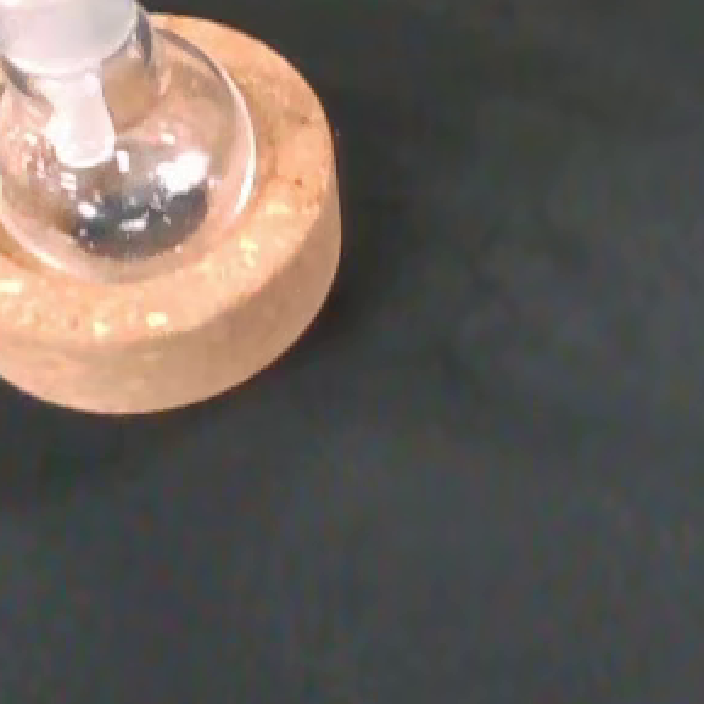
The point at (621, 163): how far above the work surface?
Its height is 0 mm.

